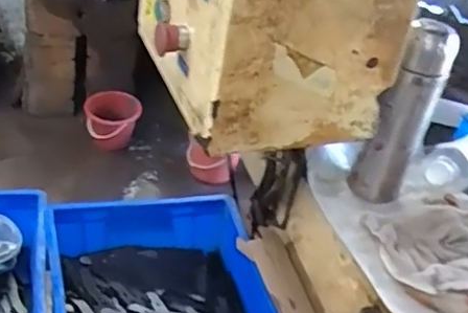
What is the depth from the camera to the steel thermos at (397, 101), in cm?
72.9
